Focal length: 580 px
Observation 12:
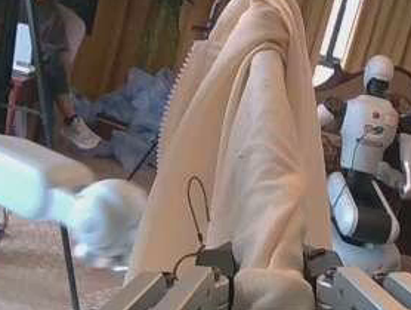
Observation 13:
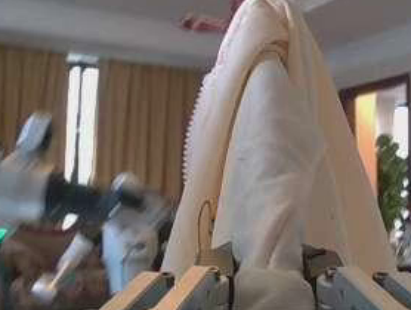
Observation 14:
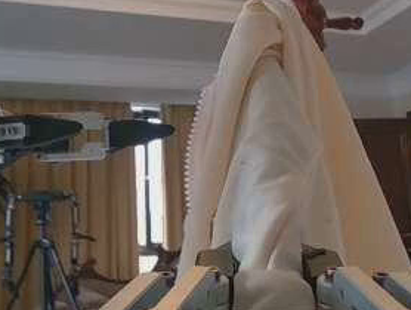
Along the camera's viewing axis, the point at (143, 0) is 385cm out.
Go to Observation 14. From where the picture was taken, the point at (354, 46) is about 467cm away.
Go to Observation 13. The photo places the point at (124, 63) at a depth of 548cm.
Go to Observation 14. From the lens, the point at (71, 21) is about 394cm away.
